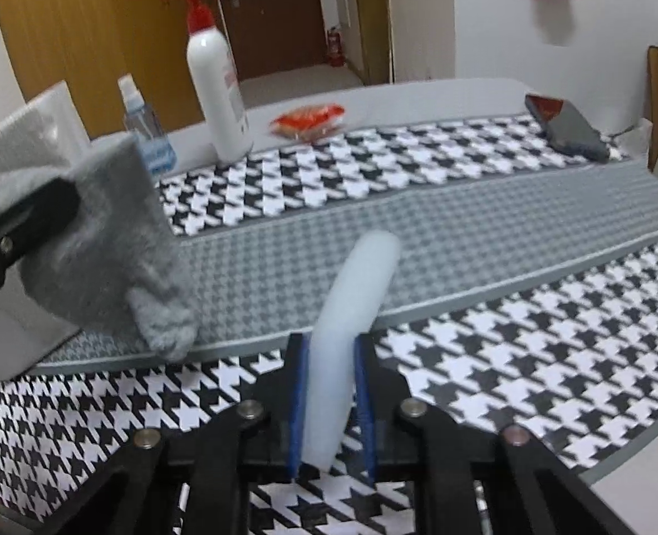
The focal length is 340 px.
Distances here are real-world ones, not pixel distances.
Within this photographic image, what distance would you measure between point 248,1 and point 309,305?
150.47 inches

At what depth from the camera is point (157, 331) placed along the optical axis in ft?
0.477

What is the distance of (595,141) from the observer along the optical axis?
0.931ft

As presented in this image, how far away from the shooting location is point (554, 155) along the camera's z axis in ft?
0.950

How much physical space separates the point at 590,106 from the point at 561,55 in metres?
0.384

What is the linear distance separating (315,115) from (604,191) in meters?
0.313

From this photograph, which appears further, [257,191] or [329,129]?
[329,129]

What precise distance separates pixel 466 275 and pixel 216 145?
0.279 meters

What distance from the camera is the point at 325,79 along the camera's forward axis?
114.46 inches

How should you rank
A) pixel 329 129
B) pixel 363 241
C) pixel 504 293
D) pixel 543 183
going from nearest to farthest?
pixel 363 241
pixel 504 293
pixel 543 183
pixel 329 129

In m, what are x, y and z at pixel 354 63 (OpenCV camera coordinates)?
(0.241, -1.899, 2.766)

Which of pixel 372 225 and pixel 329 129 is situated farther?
pixel 329 129

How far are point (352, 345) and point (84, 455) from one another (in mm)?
185

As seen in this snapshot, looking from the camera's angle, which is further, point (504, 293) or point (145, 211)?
point (504, 293)

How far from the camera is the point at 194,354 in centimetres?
19.3

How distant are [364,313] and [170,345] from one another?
0.307 ft

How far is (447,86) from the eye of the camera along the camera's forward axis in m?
0.443

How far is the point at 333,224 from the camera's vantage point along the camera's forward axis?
256mm

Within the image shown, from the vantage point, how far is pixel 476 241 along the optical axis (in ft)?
0.736

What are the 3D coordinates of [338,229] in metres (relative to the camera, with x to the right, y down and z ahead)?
(0.007, -0.028, 0.252)

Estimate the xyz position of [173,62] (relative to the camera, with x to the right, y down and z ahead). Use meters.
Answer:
(-0.869, -1.128, 1.499)

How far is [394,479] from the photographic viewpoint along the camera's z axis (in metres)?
0.068

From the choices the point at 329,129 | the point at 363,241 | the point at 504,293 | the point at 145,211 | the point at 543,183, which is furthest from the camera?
the point at 329,129
